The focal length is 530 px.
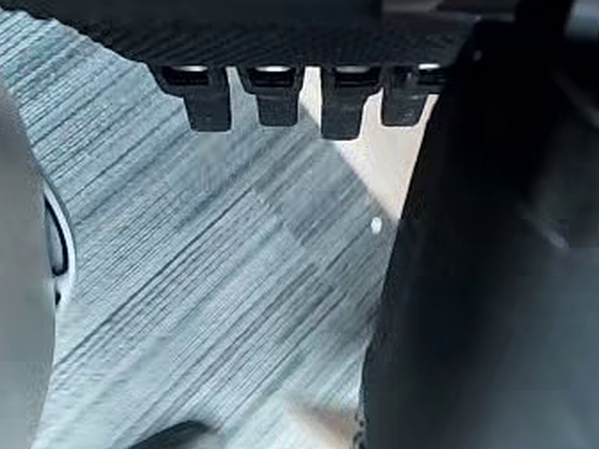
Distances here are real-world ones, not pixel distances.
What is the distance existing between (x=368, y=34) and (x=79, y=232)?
21.78 inches

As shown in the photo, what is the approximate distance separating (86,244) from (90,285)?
4.3 centimetres

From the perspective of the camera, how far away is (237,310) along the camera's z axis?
0.62m

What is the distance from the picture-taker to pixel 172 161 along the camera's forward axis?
0.60m

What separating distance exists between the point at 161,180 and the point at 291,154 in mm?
158

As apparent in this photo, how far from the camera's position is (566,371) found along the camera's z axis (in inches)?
1.96

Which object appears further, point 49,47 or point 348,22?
point 49,47

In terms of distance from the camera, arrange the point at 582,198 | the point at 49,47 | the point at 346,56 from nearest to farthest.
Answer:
the point at 582,198 → the point at 346,56 → the point at 49,47

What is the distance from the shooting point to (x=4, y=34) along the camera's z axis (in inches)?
21.24

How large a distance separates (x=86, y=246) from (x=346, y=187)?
312 mm

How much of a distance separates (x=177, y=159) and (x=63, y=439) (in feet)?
1.03

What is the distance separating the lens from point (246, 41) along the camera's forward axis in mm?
73

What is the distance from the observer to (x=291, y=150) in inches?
25.50

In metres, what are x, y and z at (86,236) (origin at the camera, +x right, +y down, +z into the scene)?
(-0.223, 0.012, 0.564)

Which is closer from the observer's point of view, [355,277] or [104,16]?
[104,16]

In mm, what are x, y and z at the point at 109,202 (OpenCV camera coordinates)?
(-203, -24, 573)

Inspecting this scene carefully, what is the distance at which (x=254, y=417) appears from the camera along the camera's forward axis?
62.8 centimetres

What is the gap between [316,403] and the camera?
65.8cm

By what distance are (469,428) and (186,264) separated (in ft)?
1.86

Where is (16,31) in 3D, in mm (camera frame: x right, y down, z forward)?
(-286, -196, 543)

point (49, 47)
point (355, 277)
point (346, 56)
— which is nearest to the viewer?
point (346, 56)

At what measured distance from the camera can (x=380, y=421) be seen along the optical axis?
2.64 inches
